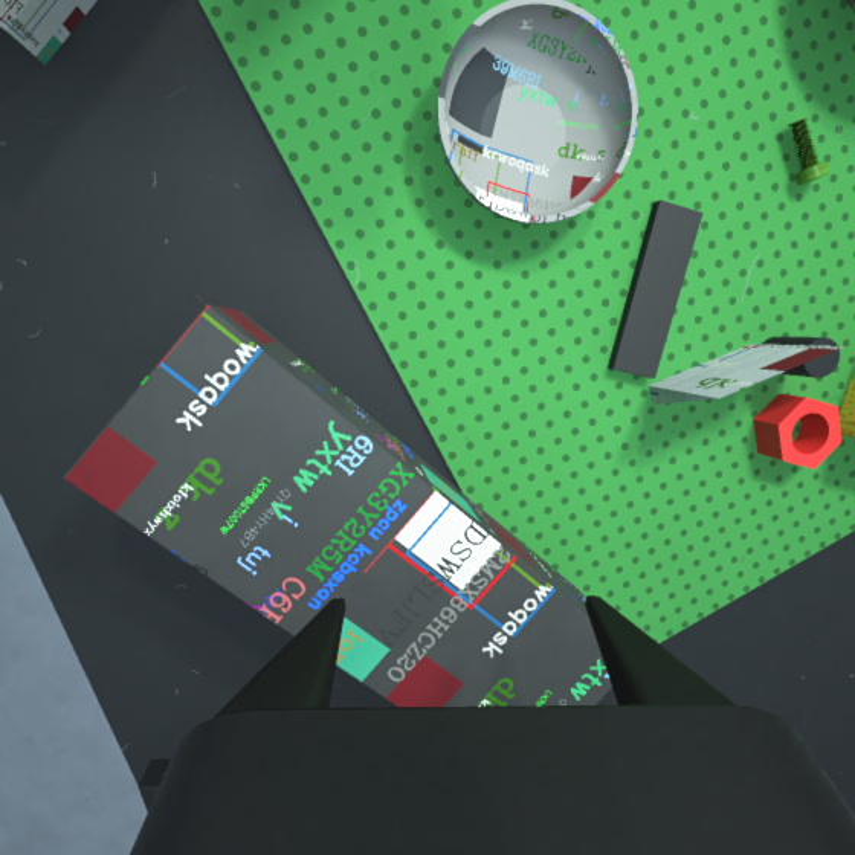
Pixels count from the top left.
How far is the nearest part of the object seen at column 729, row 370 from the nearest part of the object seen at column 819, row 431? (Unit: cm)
2.1 centimetres

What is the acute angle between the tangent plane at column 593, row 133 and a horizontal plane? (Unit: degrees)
32 deg

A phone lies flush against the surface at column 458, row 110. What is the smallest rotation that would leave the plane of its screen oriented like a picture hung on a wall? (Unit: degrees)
55 deg

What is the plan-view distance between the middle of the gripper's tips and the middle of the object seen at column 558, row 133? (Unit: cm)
16.5 centimetres

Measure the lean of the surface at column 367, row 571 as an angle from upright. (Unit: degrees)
90 deg

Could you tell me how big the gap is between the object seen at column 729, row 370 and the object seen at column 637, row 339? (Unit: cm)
0.4 centimetres

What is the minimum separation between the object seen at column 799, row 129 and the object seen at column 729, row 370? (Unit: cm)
7.4 centimetres

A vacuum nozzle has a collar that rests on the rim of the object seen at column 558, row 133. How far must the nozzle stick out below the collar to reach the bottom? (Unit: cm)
2.1 centimetres

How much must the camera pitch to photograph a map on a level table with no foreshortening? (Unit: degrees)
13 deg

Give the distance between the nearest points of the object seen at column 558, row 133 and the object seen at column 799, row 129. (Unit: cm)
8.4 centimetres

